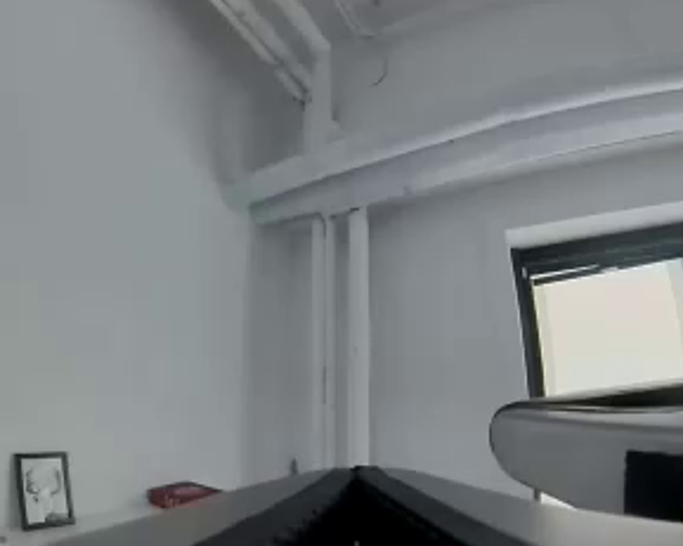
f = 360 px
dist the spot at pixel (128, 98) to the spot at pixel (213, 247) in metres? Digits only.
0.70
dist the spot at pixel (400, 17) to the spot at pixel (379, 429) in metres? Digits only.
2.33
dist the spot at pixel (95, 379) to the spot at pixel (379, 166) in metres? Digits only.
1.33
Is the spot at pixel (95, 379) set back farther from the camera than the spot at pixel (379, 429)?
no
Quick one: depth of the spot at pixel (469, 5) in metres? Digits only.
1.73
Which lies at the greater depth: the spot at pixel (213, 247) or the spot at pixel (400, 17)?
spot at pixel (400, 17)
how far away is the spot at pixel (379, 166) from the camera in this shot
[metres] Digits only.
1.49
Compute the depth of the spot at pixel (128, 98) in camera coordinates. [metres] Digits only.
1.20
